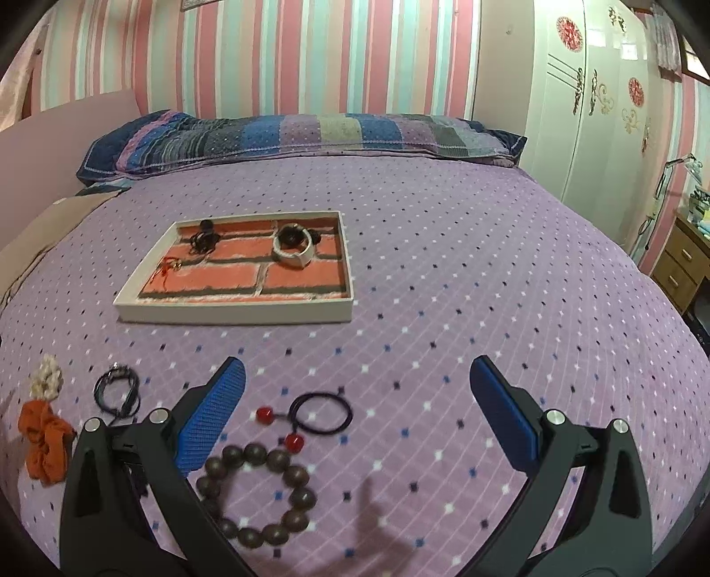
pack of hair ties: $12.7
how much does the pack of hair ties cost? the pack of hair ties costs $12.7.
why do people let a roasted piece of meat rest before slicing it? resting helps the meat hold on to its juices so it stays moist when cut.
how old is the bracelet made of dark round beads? i can't tell its age from a photo.
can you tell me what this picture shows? a gripper with two blue-padded fingers is over a bed with a purple dotted cover, where hair ties, a beaded bracelet and a shallow box with a brick pattern inside are laid out, with a striped wall and a pale wardrobe behind.
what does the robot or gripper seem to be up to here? sorting small accessories into a box
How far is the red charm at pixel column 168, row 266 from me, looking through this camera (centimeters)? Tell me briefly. From the lens, the red charm at pixel column 168, row 266 is about 38.7 cm away.
